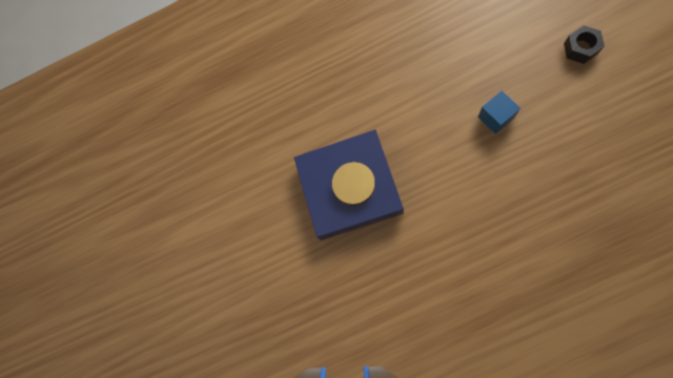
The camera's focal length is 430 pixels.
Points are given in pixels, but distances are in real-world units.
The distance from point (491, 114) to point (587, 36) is 11.5 cm.
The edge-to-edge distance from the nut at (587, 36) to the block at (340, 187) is 17.9 cm.
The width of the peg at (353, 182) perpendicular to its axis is 3.5 cm.
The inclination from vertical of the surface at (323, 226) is 90 deg.
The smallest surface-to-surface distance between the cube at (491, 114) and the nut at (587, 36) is 7.1 cm.
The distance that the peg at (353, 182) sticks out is 0.8 cm.
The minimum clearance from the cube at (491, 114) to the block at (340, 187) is 8.8 cm.
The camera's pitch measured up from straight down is 16 deg.
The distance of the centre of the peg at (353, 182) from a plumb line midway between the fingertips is 10.9 cm.
